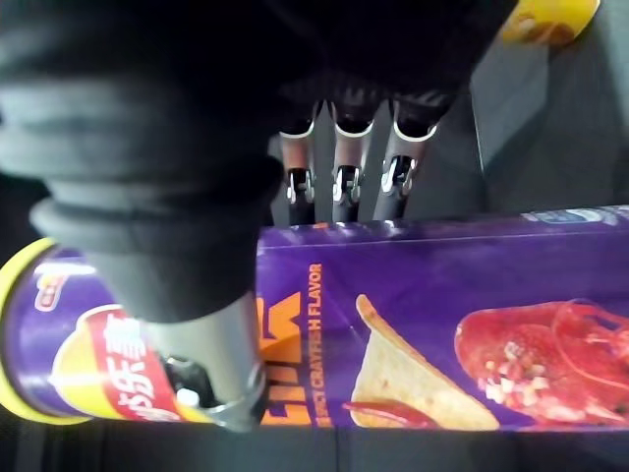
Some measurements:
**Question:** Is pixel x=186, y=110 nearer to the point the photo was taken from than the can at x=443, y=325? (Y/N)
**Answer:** Y

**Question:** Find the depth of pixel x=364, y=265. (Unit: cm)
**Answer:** ~9.4 cm

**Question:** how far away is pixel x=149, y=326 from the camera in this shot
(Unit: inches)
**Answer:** ~2.4 in

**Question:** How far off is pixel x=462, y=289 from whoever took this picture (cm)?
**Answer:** ~8.8 cm

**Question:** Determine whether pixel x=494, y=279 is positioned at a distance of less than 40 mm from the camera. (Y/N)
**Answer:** N

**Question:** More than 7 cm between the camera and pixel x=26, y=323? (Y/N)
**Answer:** Y

